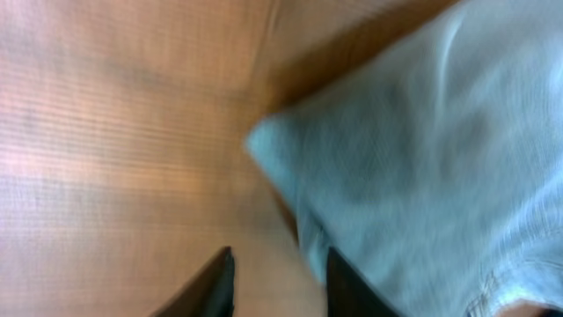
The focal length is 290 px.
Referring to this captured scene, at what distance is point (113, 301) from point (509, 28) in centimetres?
24.7

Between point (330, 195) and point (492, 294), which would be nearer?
point (330, 195)

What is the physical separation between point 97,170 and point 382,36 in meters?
0.135

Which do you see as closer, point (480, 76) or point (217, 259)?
point (217, 259)

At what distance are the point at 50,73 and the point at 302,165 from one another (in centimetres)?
10.6

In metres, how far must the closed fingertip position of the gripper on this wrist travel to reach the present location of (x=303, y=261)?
0.097

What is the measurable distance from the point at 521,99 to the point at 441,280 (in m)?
0.157

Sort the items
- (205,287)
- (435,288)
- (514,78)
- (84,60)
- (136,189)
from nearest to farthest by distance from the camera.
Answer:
(205,287) → (84,60) → (136,189) → (514,78) → (435,288)

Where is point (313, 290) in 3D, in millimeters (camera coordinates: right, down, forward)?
(22, 93, 203)

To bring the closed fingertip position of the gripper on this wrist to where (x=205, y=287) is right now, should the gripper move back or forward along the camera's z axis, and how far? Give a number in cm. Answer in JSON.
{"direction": "back", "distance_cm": 2.9}

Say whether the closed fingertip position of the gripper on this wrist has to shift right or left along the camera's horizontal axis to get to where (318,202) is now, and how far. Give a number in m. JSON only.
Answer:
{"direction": "right", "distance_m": 0.021}

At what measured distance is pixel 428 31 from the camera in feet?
0.422

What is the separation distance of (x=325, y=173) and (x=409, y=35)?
7.5 centimetres

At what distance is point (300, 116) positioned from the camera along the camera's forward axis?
132 mm

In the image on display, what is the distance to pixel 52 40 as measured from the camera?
0.307 feet

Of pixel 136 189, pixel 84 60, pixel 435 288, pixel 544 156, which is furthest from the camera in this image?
pixel 435 288

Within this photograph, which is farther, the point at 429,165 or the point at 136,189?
the point at 429,165

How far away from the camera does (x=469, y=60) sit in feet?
0.449

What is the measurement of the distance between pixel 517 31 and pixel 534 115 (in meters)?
0.058

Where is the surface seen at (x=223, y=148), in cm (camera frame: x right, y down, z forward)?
(-2.7, -0.5, 13.0)

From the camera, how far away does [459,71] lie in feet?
0.455

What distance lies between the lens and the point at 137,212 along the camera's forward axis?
13.4 centimetres

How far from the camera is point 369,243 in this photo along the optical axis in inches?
7.39

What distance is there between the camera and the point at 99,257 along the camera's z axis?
140 mm

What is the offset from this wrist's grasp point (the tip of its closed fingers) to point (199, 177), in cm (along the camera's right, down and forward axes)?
(-3.8, -2.5, 3.9)

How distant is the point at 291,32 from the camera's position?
0.114 m

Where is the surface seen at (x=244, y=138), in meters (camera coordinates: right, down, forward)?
(-0.017, -0.009, 0.131)
